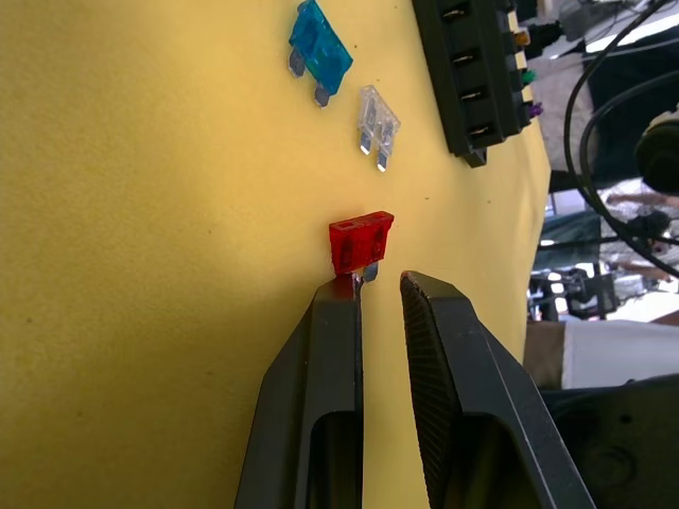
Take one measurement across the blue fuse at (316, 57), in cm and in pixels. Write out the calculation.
Actual size ≈ 1.9 cm
Endpoints: (295, 22), (337, 90)
Size in pixels = √((337 − 295)² + (90 − 22)²) = 80 px
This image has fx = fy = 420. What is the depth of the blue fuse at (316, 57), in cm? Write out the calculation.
Distance from the camera = focal length × actual size ÷ size in pixels = 420 × 1.9 ÷ 80 = 10.0 cm
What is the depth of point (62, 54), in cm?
5.7
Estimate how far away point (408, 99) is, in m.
0.153
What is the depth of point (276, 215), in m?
0.086
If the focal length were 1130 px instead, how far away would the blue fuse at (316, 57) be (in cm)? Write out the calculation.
Distance from the camera = focal length × actual size ÷ size in pixels = 1130 × 1.9 ÷ 80 = 26.8 cm
